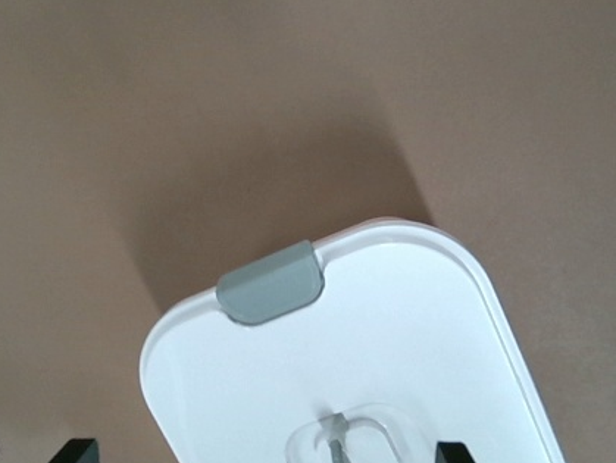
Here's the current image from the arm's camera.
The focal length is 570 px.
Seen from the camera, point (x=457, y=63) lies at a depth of 445 mm.
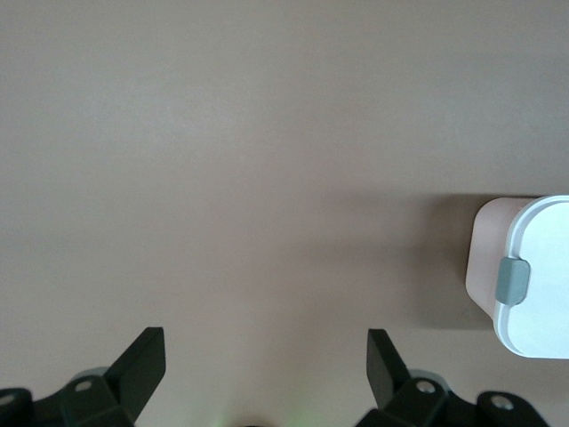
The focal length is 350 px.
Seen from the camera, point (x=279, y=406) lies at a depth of 674 mm.
